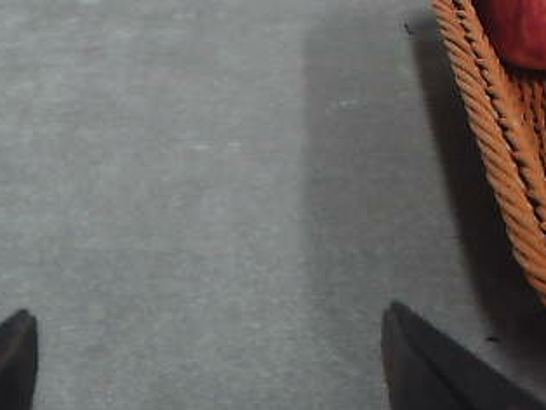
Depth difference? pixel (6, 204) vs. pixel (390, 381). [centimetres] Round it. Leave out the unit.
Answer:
22
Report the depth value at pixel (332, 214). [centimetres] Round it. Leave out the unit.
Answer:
33
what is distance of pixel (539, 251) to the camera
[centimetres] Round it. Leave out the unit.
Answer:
22
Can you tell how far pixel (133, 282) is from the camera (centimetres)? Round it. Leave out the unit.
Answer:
30
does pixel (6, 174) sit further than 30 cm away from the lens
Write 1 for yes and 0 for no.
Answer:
1
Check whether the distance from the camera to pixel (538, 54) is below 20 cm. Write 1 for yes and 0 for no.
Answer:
0
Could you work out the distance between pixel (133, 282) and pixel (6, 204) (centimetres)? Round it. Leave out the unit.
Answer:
8
